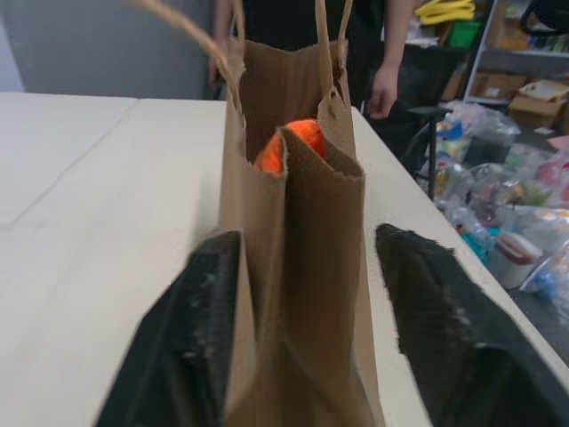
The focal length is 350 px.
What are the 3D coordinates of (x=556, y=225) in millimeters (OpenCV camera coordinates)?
(801, 28, 1017)

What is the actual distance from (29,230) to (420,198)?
14.86 inches

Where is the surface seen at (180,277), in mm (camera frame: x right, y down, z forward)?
(-22, 13, 74)

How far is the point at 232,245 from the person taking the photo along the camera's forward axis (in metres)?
0.089

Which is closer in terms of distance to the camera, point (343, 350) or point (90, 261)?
point (343, 350)

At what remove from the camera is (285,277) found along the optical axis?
96mm

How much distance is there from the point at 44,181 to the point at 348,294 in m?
0.383

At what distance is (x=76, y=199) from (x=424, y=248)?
347mm

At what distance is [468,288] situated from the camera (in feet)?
0.227

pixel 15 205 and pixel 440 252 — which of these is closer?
pixel 440 252

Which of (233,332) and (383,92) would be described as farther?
(383,92)

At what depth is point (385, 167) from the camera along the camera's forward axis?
1.478 feet

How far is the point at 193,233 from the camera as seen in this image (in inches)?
11.99

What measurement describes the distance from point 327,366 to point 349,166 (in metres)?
0.060

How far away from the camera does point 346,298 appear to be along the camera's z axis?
0.094 metres

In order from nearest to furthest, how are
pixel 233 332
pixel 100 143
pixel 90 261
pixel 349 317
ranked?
pixel 233 332 < pixel 349 317 < pixel 90 261 < pixel 100 143

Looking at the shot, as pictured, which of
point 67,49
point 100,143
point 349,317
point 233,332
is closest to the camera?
point 233,332

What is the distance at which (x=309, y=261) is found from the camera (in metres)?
0.091

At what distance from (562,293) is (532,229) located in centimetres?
19.4

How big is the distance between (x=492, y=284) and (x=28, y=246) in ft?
1.180

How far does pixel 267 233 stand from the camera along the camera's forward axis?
86 millimetres

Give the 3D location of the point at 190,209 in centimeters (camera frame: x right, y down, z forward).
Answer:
(-8.9, -0.6, 33.5)

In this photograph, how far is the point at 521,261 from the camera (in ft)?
3.334
